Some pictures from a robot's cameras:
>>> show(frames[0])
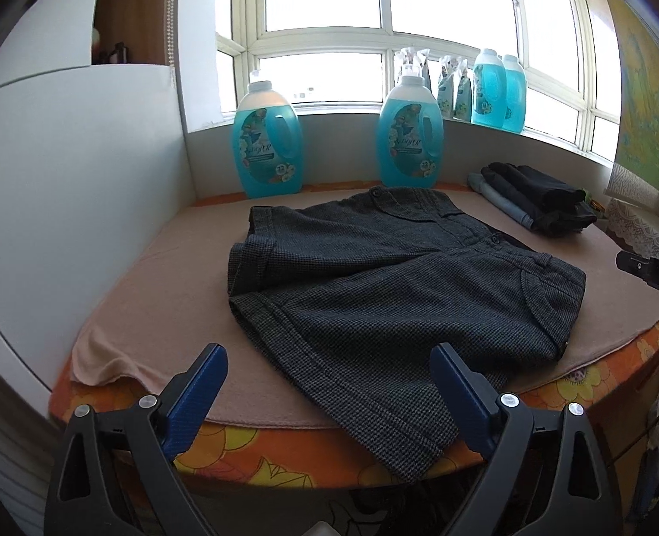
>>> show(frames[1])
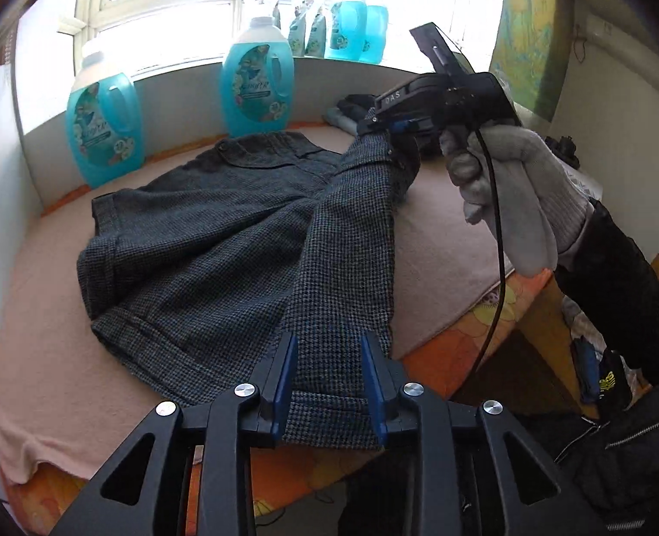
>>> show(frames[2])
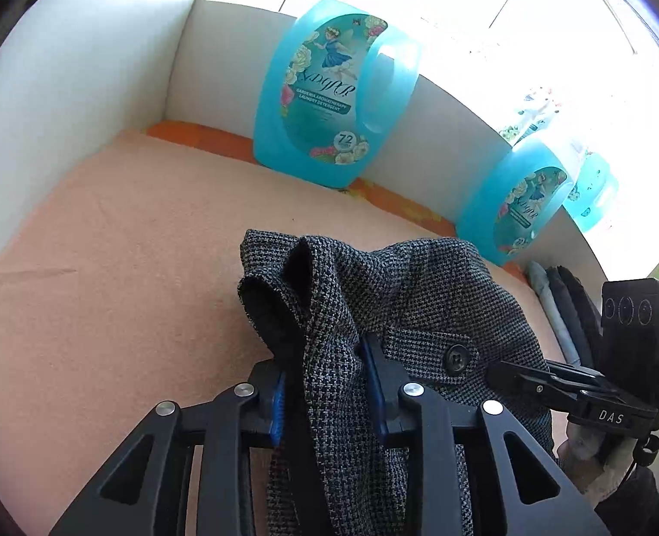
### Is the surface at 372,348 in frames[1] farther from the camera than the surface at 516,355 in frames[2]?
no

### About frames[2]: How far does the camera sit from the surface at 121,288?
~0.124 metres

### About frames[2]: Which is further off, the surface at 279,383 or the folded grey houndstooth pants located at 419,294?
the folded grey houndstooth pants located at 419,294

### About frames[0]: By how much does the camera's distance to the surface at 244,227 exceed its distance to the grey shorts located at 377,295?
~0.198 metres

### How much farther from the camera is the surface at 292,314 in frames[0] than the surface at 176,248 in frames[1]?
0.042 metres

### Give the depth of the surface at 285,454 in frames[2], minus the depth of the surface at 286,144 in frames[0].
-0.457 metres

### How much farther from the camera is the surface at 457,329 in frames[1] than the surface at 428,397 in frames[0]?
0.045 metres

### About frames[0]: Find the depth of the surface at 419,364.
~0.203 metres

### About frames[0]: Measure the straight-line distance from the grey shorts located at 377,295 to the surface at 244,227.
~0.301 metres

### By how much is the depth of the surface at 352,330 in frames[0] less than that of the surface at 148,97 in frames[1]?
0.144 metres

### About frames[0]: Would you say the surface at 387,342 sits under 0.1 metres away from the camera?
no

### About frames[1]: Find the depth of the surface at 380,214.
~0.203 metres

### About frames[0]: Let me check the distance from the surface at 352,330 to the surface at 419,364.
~0.064 metres

